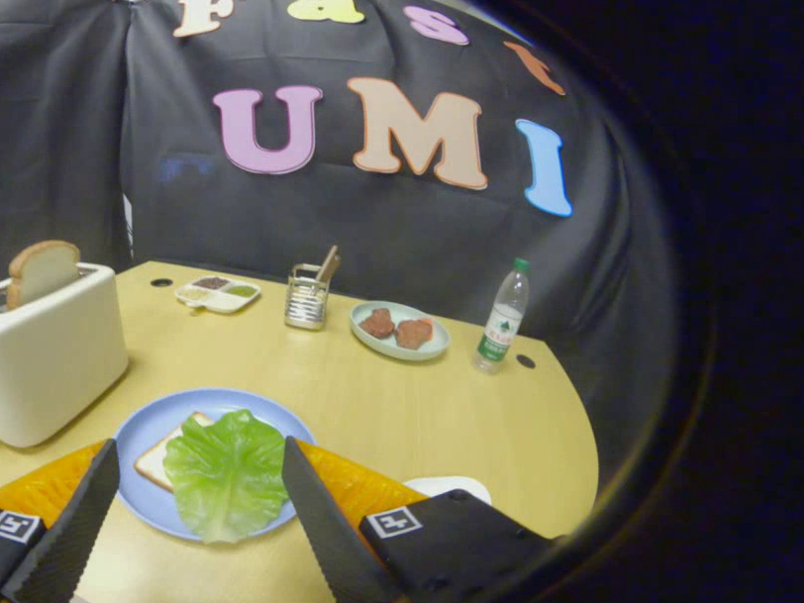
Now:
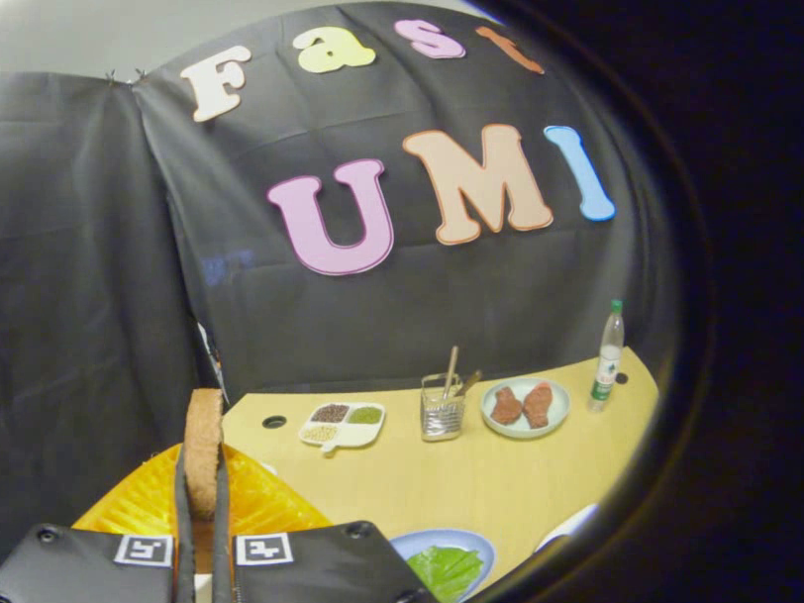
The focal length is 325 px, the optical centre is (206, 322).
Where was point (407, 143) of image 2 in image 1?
[352, 82]
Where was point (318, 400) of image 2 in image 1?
[206, 273]
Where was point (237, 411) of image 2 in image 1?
[134, 271]
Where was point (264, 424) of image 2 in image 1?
[152, 283]
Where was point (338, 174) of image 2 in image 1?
[279, 93]
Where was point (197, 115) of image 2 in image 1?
[177, 31]
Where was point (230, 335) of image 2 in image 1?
[146, 207]
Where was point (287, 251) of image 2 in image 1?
[216, 145]
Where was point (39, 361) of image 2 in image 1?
out of view
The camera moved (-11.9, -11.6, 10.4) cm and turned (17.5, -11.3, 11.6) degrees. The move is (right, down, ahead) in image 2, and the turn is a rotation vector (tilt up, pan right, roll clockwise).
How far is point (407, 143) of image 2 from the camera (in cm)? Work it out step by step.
Match in image 1: (352, 82)
Lens distortion: too large to triangulate
Depth: about 58.3 cm
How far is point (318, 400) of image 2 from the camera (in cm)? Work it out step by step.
Match in image 1: (206, 273)
Lens distortion: too large to triangulate
Depth: about 73.3 cm
